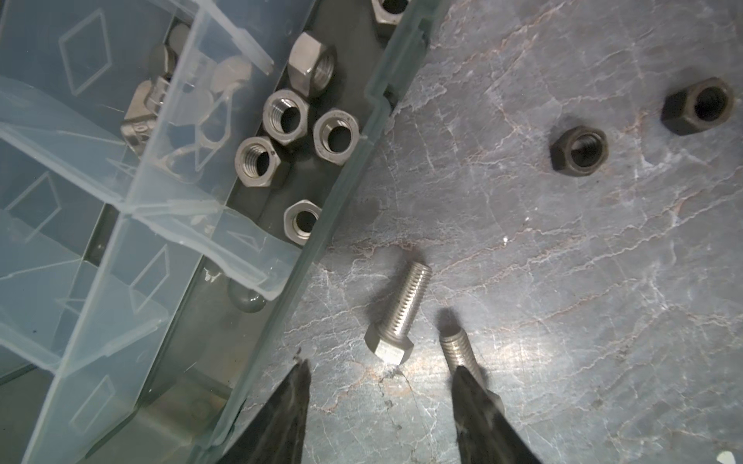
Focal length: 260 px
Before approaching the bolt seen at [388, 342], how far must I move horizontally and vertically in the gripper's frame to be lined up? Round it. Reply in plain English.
To center the bolt seen at [388, 342] on the tool axis, the gripper moves 1 cm right and 2 cm down.
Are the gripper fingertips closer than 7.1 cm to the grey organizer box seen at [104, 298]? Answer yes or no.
no
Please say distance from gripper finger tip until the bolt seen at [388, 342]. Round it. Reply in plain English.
From the end effector fingertips to the bolt seen at [388, 342] it is 4 cm.
